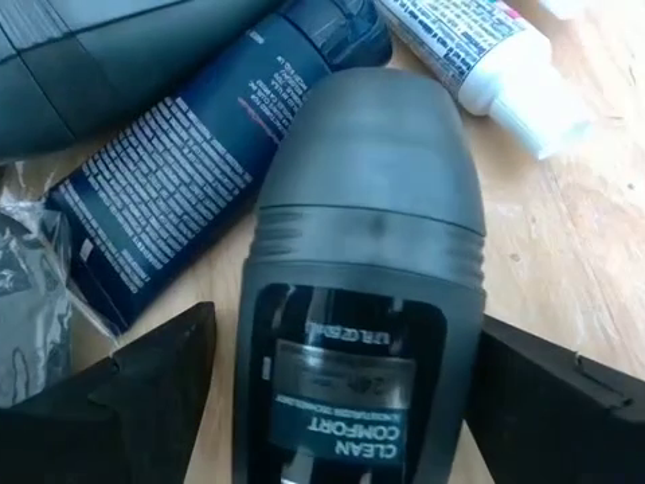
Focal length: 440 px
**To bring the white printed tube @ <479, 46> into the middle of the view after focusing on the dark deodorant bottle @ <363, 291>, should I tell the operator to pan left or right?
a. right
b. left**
a

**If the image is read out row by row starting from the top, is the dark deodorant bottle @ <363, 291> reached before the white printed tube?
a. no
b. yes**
a

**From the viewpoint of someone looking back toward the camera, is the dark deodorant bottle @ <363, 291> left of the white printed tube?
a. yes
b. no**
b

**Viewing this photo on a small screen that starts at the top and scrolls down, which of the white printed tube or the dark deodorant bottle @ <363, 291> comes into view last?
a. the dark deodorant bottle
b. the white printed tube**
a

